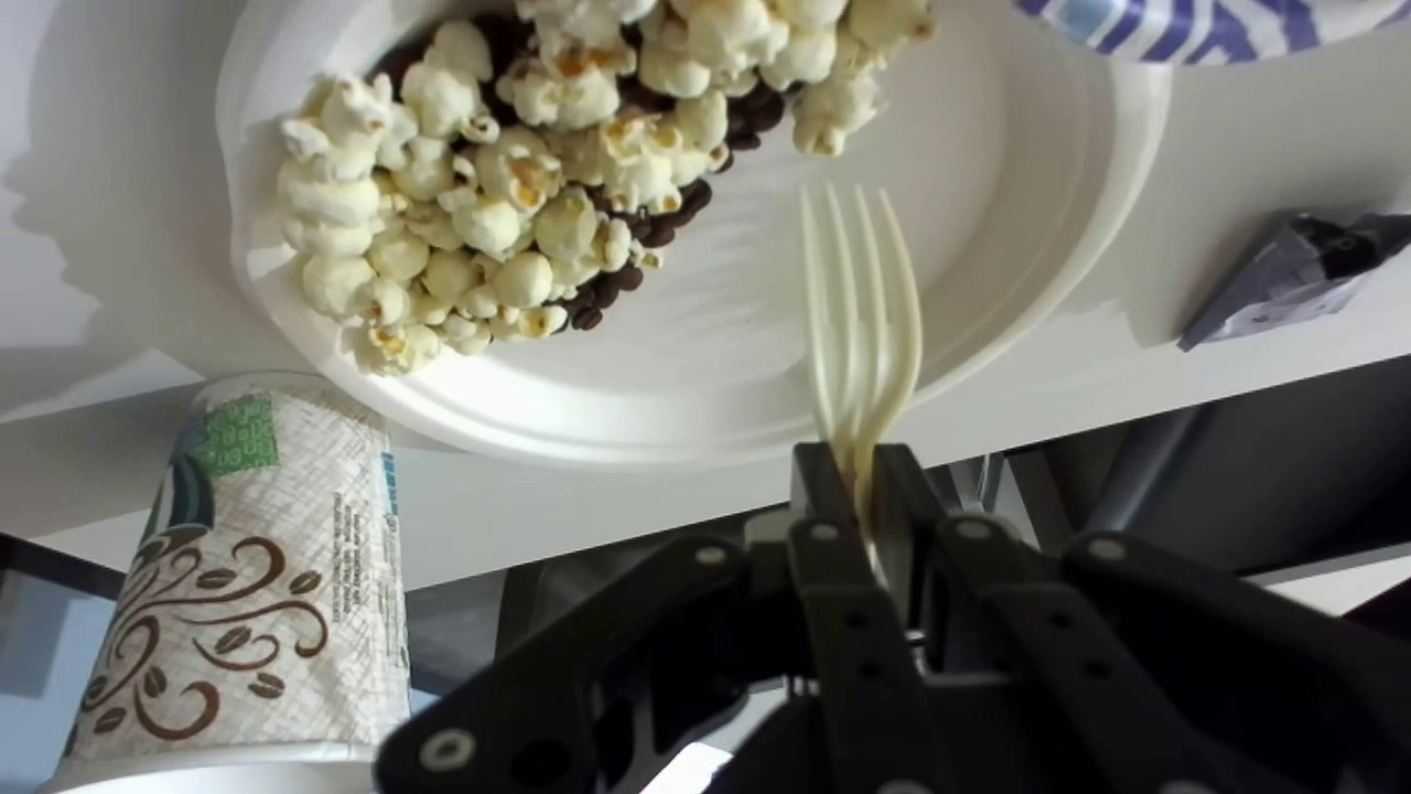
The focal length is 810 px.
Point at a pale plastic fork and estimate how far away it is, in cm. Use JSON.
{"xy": [864, 331], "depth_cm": 17.5}
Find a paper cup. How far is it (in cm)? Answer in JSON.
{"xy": [252, 583], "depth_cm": 20.7}
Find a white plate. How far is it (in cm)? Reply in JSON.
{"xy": [1117, 210], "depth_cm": 20.7}
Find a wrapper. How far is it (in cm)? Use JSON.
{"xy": [1284, 282], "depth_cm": 26.0}
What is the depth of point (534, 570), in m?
1.28
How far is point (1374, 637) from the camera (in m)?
0.10
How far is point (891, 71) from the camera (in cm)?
18.5
